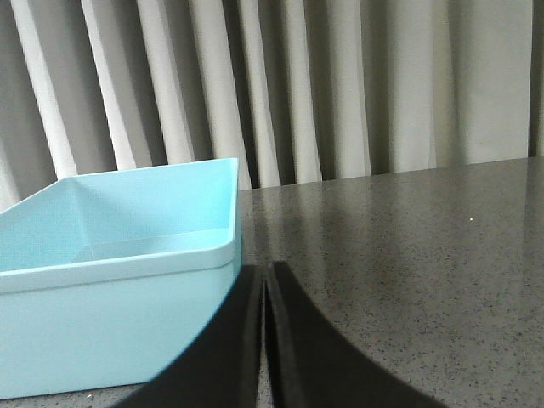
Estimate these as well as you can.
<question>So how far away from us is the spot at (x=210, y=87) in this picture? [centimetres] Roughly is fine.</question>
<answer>74 centimeters</answer>
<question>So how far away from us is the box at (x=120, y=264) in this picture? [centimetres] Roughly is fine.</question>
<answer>27 centimeters</answer>
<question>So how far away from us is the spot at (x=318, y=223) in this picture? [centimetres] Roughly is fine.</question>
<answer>57 centimeters</answer>
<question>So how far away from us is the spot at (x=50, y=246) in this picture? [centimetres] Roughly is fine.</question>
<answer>50 centimeters</answer>
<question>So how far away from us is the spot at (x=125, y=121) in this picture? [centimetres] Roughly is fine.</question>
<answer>74 centimeters</answer>
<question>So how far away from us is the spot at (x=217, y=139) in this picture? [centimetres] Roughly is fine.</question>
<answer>77 centimeters</answer>
